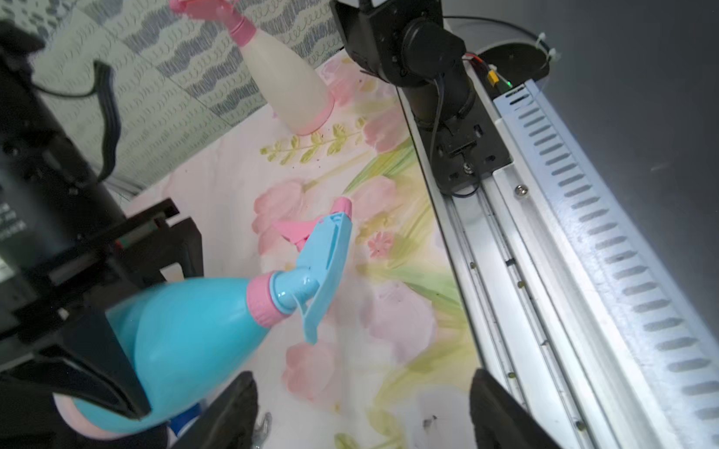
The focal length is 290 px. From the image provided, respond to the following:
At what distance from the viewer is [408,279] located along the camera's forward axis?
284 mm

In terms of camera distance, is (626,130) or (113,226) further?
(626,130)

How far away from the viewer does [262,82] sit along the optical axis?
397 mm

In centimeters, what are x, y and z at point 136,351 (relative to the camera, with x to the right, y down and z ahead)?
(-12.9, 6.9, 17.1)

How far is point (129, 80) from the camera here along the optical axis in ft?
1.87

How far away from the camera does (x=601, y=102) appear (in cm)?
24.9

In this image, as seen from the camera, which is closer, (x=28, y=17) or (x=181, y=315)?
(x=181, y=315)

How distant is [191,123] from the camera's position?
26.23 inches

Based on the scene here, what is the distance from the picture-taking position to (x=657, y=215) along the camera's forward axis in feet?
0.67

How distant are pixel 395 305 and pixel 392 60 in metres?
0.20

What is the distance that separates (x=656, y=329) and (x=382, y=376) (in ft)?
0.64

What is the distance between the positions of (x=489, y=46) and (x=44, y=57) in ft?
2.40

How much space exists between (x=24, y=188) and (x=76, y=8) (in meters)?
0.52

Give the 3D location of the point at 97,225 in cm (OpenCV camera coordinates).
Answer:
(-15.1, 0.0, 17.0)

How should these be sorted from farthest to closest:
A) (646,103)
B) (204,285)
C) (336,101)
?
(336,101) > (646,103) > (204,285)

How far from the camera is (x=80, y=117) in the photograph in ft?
2.03

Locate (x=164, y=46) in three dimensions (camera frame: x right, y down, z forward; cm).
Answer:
(-35.3, -30.1, 52.9)

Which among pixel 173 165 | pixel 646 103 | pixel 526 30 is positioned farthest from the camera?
pixel 173 165

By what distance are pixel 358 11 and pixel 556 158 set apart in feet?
0.65

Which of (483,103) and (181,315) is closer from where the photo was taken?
(181,315)

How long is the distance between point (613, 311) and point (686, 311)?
0.04 metres

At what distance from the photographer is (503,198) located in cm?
26.3

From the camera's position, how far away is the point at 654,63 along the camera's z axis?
9.36 inches
